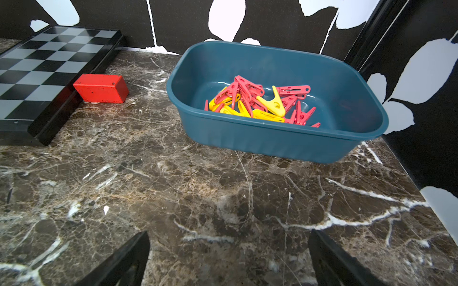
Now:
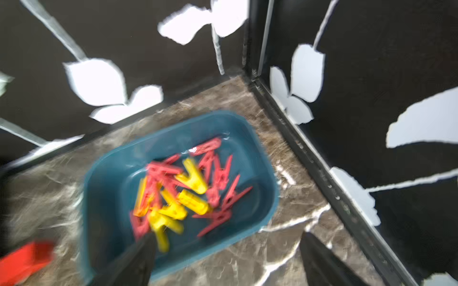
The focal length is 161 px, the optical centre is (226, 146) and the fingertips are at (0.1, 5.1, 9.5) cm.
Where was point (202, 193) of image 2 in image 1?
[279, 115]
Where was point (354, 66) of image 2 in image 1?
out of view
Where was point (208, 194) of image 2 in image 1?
[284, 120]
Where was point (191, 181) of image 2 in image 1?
[272, 102]
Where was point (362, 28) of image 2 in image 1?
out of view
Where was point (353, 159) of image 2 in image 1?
out of view
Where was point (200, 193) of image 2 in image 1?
[278, 114]
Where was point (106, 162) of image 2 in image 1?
[207, 47]
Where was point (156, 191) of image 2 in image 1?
[234, 99]
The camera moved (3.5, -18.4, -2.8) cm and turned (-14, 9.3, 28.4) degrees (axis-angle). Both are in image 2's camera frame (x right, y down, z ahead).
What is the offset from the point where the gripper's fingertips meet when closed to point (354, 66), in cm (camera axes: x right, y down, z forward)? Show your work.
Same point in image 1: out of view, so can't triangulate
Depth ≈ 20.1 cm
Right of the camera ≈ 16.0 cm
Down from the camera ≈ -9.4 cm
Offset = (right, down, depth) - fingertips = (16.0, -9.4, 20.1) - (0.1, 5.1, 9.5) = (15.9, -14.5, 10.6) cm
Between the fingers? no
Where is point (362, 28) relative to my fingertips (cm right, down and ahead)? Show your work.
Same point in image 1: out of view, so can't triangulate
Depth ≈ 17.9 cm
Right of the camera ≈ 15.2 cm
Down from the camera ≈ -12.3 cm
Offset = (right, down, depth) - fingertips = (15.2, -12.3, 17.9) - (0.1, 5.1, 9.5) = (15.1, -17.4, 8.4) cm
Between the fingers? no
